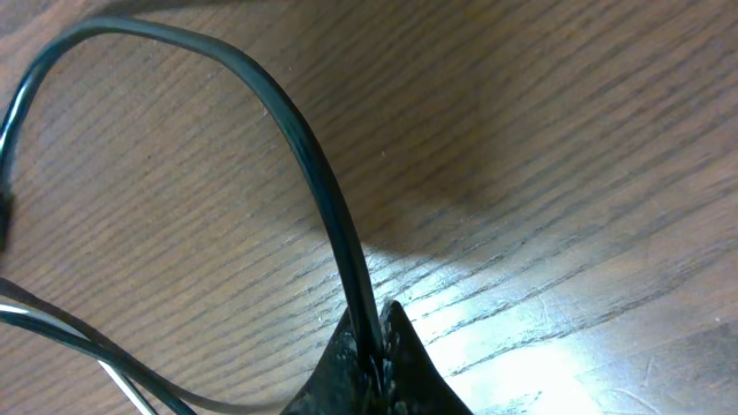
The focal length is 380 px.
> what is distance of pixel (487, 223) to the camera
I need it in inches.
About 4.5 in from the camera.
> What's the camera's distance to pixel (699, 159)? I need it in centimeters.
The depth is 10.0 cm.
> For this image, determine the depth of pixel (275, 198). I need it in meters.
The camera is 0.124 m from pixel (275, 198).
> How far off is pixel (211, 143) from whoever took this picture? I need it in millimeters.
Its depth is about 123 mm.
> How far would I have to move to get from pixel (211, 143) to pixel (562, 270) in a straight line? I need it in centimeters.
Close to 11.8 cm.
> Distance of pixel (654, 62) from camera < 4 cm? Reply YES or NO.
NO
